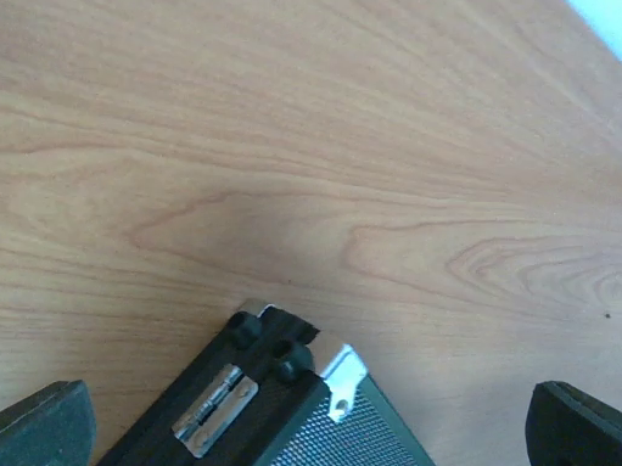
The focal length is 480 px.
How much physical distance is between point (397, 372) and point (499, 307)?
0.367 feet

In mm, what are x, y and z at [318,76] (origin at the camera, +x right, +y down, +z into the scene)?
(3, -71, 218)

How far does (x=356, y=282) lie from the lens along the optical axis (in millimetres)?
255

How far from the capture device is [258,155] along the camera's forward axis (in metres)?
0.205

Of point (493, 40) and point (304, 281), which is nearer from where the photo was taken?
point (304, 281)

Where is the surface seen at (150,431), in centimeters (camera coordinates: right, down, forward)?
(-6.1, 7.5, 17.7)

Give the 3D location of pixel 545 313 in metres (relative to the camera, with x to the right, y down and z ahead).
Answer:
(0.199, 0.068, 0.402)

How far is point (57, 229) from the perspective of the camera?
16.1 centimetres

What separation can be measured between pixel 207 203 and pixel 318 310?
83mm

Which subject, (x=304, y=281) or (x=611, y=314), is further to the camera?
(x=611, y=314)

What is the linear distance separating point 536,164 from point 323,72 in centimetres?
20.9

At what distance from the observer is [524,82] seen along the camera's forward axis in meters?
0.324

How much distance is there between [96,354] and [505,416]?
1.111 feet

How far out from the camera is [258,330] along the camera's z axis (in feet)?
0.616

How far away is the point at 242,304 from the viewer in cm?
21.2

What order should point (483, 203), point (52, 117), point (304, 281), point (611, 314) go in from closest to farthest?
point (52, 117), point (304, 281), point (483, 203), point (611, 314)

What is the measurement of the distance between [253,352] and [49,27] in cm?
13.1

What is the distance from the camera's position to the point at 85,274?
0.169 metres

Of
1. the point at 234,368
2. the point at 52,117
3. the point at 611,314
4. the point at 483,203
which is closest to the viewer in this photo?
the point at 52,117

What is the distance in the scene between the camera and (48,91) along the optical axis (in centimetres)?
15.2

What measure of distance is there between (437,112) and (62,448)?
0.247 meters

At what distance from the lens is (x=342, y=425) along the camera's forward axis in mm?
169

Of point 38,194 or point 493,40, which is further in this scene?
point 493,40
